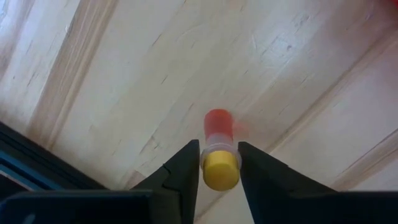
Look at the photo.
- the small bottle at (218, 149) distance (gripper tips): 2.1 cm
